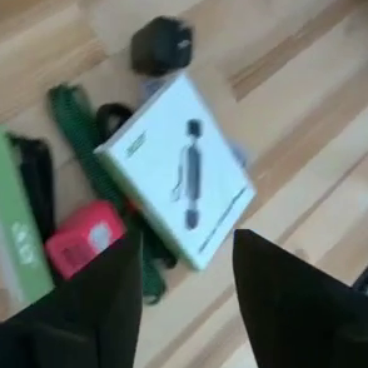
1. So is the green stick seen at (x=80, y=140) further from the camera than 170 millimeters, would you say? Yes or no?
yes
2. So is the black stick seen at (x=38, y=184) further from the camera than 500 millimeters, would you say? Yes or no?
no
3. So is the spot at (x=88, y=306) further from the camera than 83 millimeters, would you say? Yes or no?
no
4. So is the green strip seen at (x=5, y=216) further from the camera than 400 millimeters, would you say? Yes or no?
no
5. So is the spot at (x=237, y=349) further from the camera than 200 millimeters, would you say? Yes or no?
yes
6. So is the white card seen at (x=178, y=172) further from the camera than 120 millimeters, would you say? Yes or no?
yes
